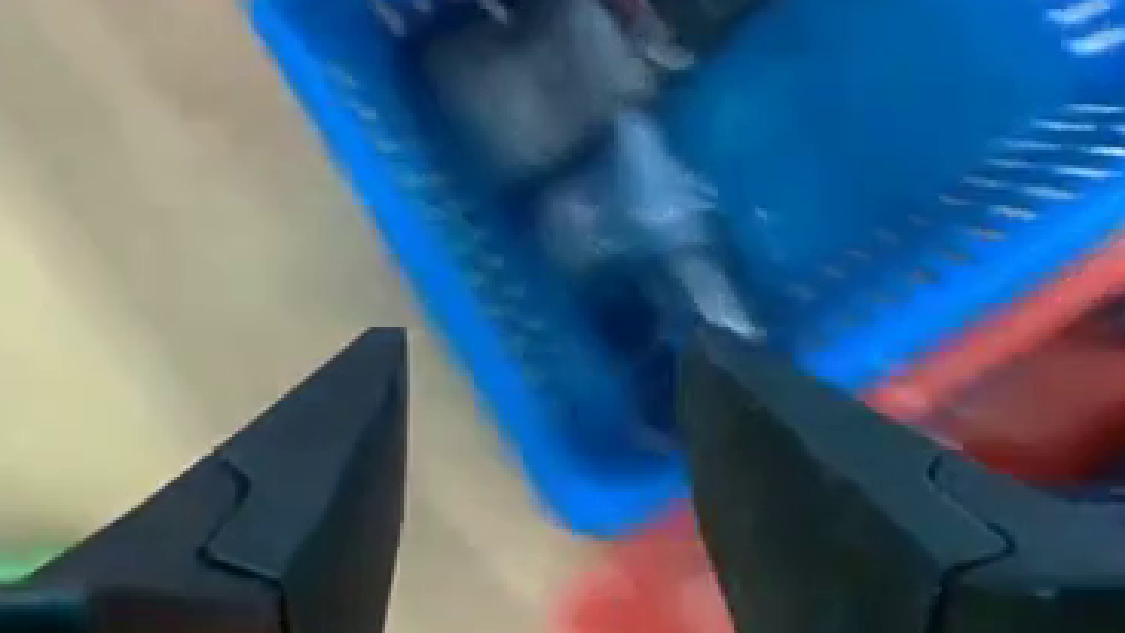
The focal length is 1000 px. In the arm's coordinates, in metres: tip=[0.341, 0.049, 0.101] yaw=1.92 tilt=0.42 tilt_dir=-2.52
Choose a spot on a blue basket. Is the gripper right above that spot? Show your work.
Blue basket: at (811, 96)
Where the gripper would land: (574, 324)
Offset right in the image ≈ 0.052 m
Offset up in the image ≈ 0.049 m
Image right, in the arm's axes = (cos(yaw), sin(yaw)) = (cos(1.92), sin(1.92)) = (-0.342, 0.940)
Image up, in the arm's axes = (-sin(yaw), cos(yaw)) = (-0.940, -0.342)
Move = offset right * image right + offset up * image up = 0.052 * (-0.342, 0.940) + 0.049 * (-0.940, -0.342) = (-0.064, 0.032) m
New position = tip + move = (0.341, 0.049) + (-0.064, 0.032) = (0.277, 0.081) m
Distance to move = sqrt((-0.064)^2 + 0.032^2) = 0.072 m
Lined up (within 0.02 m)? 0.072 >= 0.02, so no
